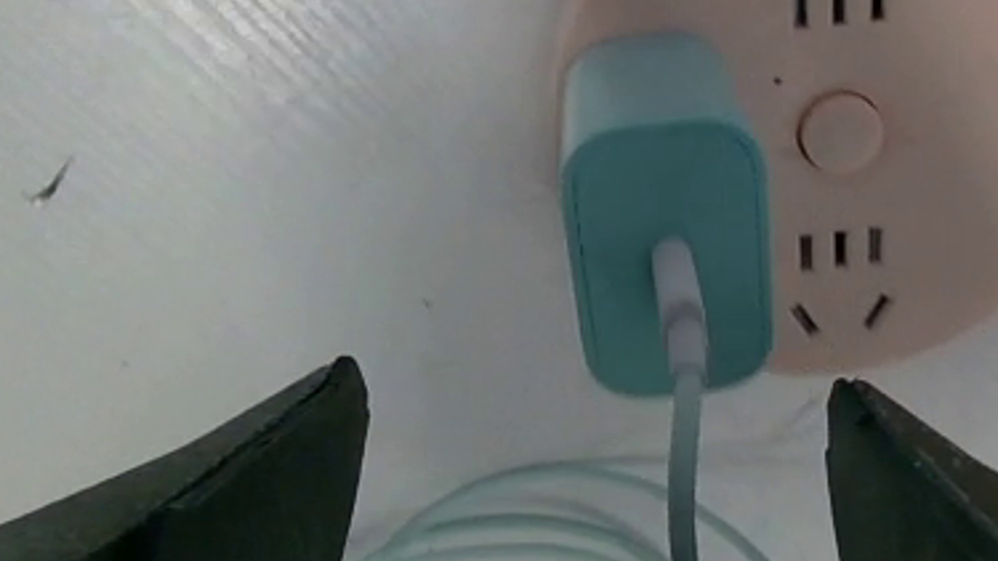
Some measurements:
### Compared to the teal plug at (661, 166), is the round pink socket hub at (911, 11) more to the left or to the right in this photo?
right

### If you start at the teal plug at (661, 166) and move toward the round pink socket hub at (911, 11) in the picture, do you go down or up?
up

